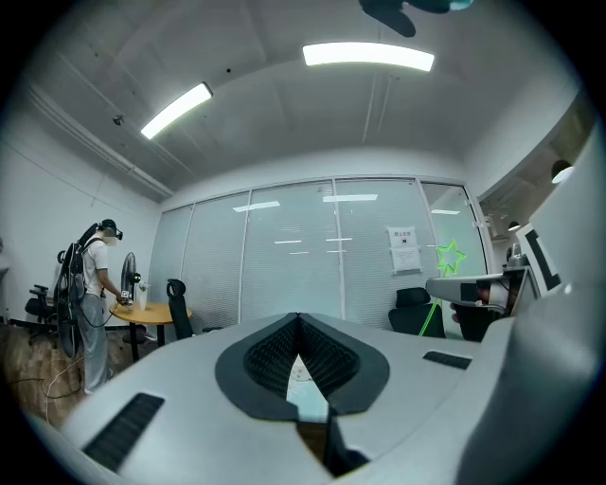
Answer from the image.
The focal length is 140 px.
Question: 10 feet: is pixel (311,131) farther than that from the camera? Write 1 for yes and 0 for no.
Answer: 0

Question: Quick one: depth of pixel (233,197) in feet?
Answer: 6.3 feet.

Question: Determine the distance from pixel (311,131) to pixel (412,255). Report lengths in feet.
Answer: 7.6 feet.

